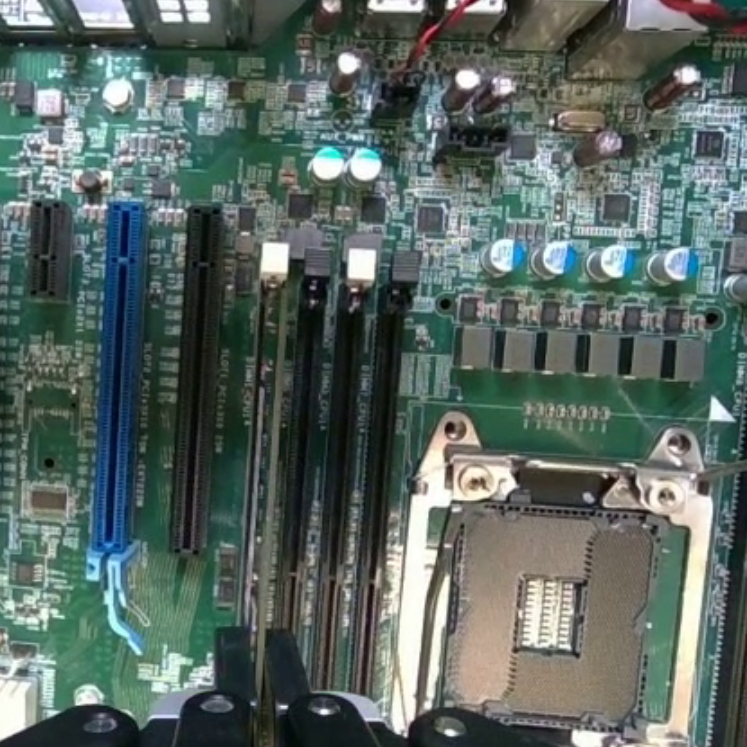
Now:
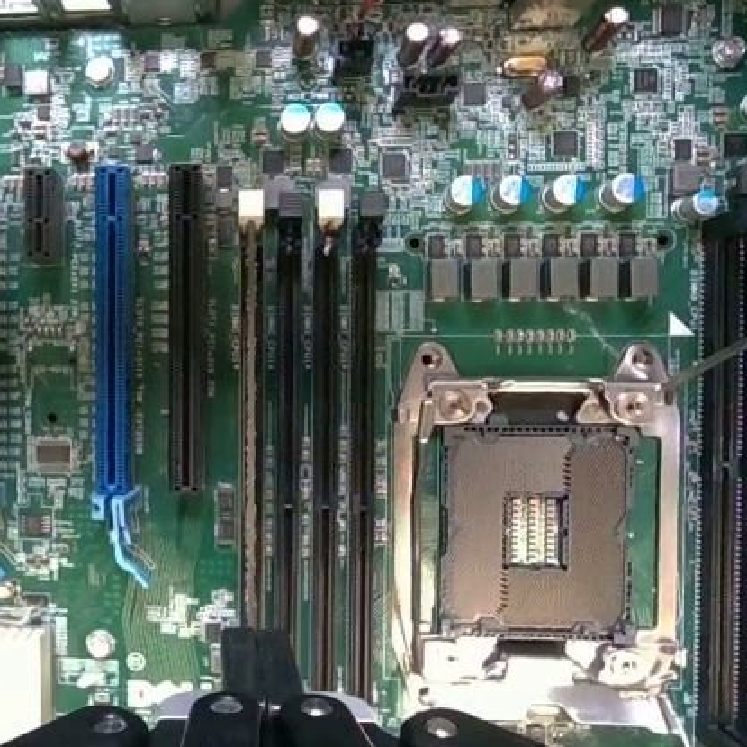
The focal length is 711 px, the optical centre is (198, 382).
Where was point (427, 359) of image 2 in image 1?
[450, 428]
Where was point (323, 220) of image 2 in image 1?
[352, 281]
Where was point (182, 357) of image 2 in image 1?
[191, 409]
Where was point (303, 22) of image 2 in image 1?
[343, 59]
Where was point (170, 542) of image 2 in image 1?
[166, 600]
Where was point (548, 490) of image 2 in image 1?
[566, 574]
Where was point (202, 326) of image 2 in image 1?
[213, 378]
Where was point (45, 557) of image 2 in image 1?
[35, 606]
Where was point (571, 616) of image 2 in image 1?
[580, 705]
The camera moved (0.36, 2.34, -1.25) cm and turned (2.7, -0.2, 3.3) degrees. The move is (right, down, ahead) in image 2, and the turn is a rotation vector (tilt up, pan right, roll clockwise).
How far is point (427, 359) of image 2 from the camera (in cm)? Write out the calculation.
Same point in image 1: (450, 428)
Lens distortion: small
With the camera's turn undone = (450, 428) rotated by (-2.7, 0.2, -3.3) degrees = (457, 447)
Parallax in y = 447 − 359 = 88 px
Pixels from centre = 447 − 382 = 65 px
Depth = (focal length × move down − pixels from centre × move ahead) ÷ parallax = (711 × 2.34 − 65 × (-1.25)) ÷ 88 = (1663.74 − (-81.25)) ÷ 88 = 1744.99 ÷ 88 = 19.8 cm
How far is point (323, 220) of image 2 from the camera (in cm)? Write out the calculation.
Same point in image 1: (352, 281)
Lens distortion: small
With the camera's turn undone = (352, 281) rotated by (-2.7, 0.2, -3.3) degrees = (349, 306)
Parallax in y = 306 − 220 = 86 px
Pixels from centre = 306 − 382 = -76 px
Depth = (focal length × move down − pixels from centre × move ahead) ÷ parallax = (711 × 2.34 − (-76) × (-1.25)) ÷ 86 = (1663.74 − 95) ÷ 86 = 1568.74 ÷ 86 = 18.2 cm
